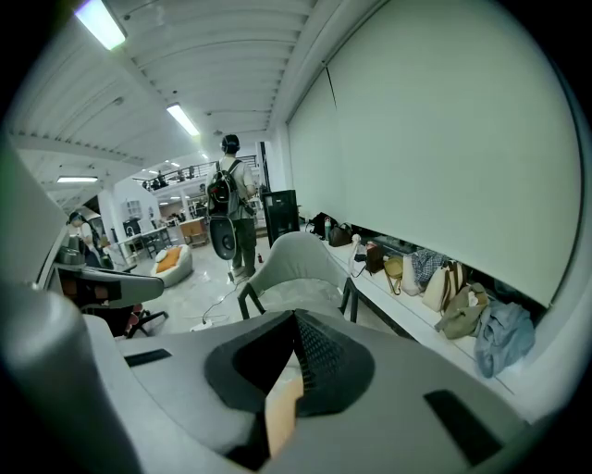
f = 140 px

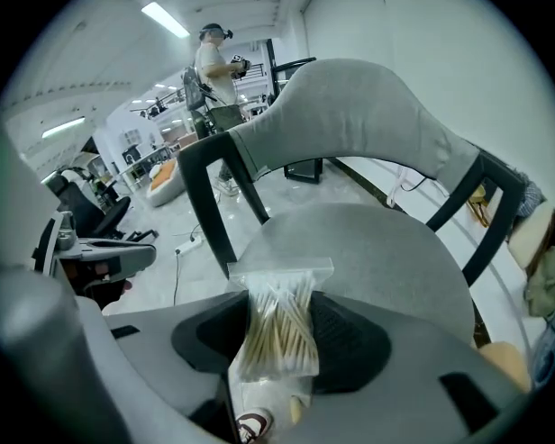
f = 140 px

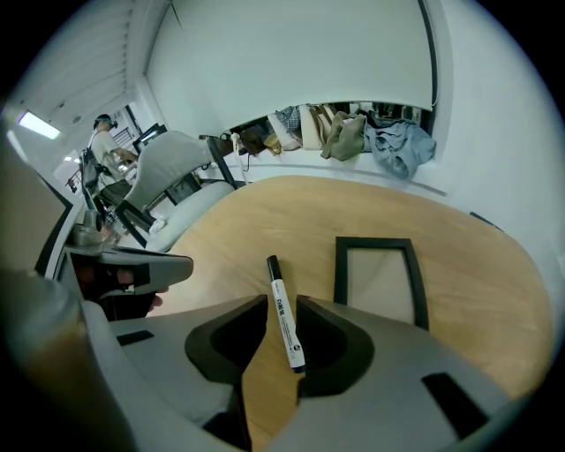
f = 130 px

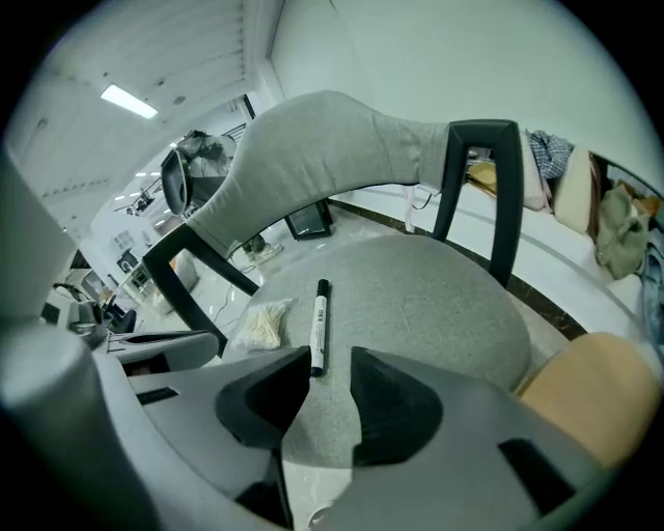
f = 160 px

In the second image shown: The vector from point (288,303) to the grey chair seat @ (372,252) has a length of 0.2 metres.
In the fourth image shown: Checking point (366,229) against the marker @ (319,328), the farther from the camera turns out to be point (366,229).
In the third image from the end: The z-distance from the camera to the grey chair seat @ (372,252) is 0.2 metres.
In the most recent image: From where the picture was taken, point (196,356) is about 0.1 metres away.
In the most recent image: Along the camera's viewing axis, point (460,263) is 0.2 metres out.
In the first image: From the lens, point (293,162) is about 2.7 metres away.
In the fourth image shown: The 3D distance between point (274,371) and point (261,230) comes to 0.4 metres.
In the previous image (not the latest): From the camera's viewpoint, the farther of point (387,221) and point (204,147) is point (204,147).
